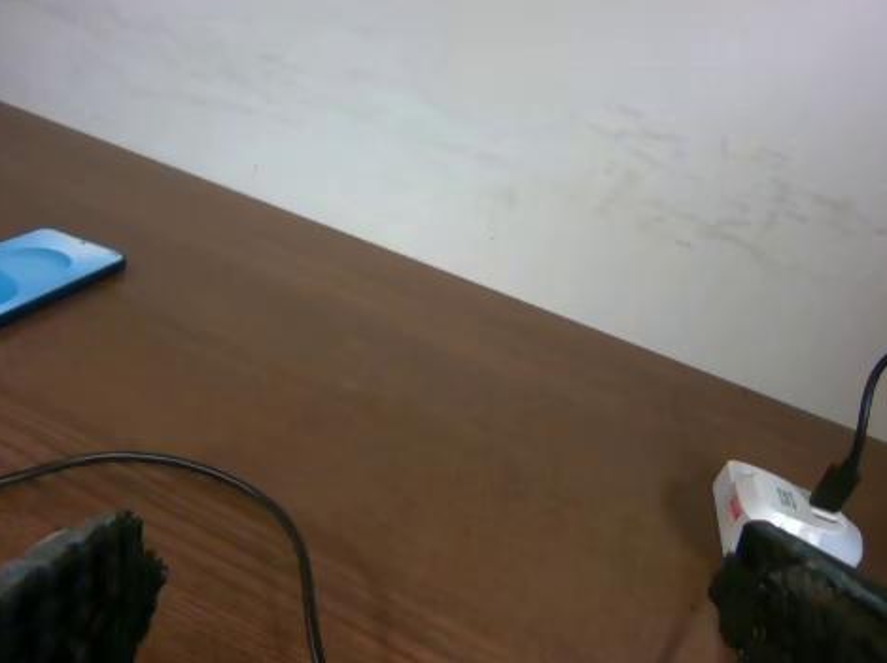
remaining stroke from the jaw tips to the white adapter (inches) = 8.1
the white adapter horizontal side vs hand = right
